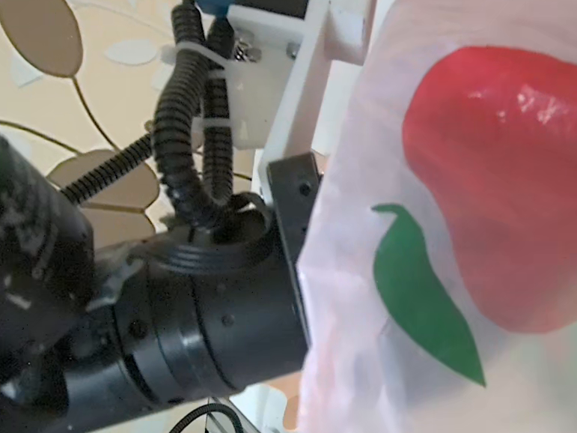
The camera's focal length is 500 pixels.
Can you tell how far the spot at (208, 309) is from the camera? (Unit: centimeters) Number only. 18.5
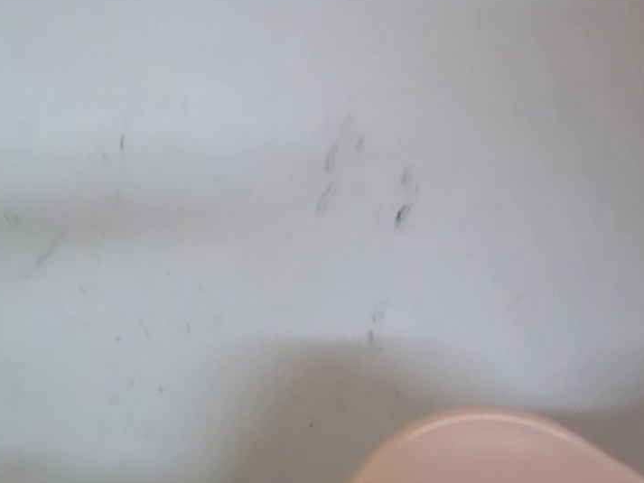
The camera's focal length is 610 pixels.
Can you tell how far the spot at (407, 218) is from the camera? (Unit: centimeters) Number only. 19.9
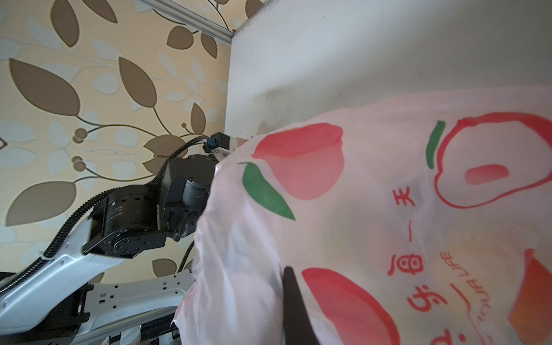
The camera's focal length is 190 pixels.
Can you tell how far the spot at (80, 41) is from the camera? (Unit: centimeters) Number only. 56.8
